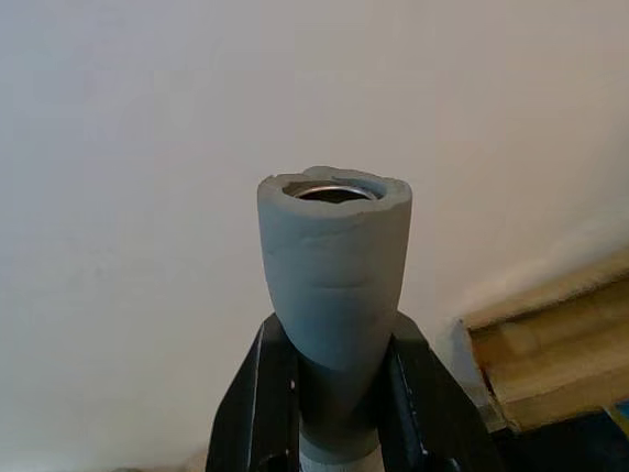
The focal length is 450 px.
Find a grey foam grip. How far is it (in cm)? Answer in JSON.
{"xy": [332, 255], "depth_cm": 6.5}
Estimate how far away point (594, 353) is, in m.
0.509
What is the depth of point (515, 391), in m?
0.518
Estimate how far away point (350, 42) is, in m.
0.406
